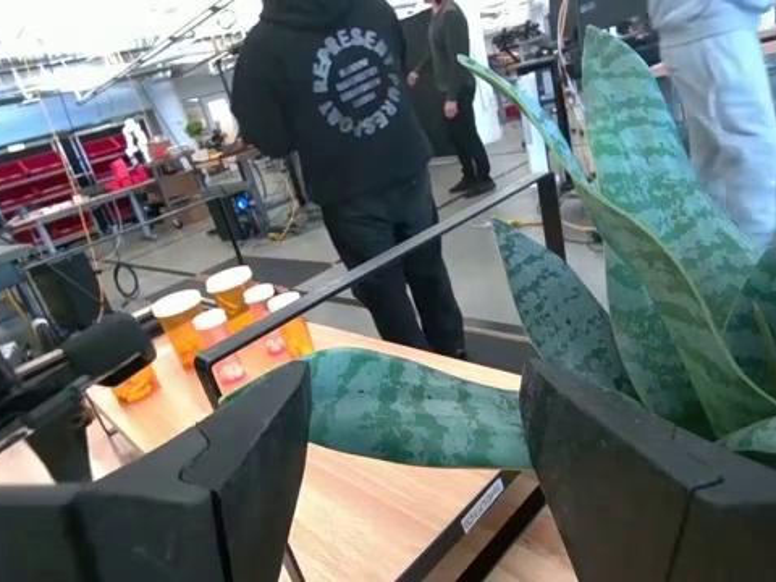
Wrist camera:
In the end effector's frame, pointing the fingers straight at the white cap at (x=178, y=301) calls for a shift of 0.198 metres to the left and 0.130 metres down.
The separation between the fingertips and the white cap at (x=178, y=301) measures 0.447 metres.
